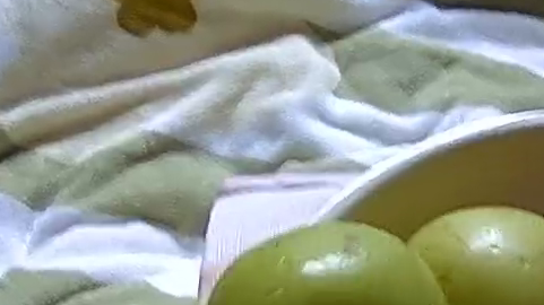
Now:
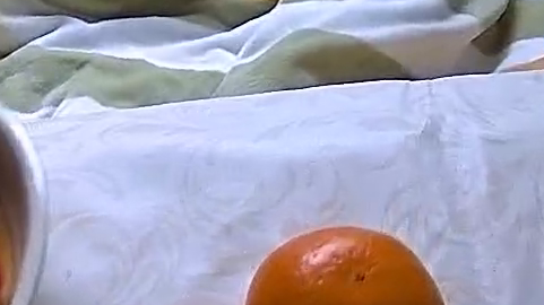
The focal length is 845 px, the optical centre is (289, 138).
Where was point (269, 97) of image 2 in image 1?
out of view
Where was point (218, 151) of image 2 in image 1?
out of view
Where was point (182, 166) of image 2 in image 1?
out of view
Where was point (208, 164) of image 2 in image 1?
out of view
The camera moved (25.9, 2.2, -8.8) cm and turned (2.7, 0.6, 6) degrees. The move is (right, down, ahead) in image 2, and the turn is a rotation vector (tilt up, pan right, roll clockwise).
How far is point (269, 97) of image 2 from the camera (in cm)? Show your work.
In image 1: out of view, so can't triangulate
Depth: about 36.3 cm
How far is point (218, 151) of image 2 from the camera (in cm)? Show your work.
In image 1: out of view, so can't triangulate
Depth: about 32.2 cm
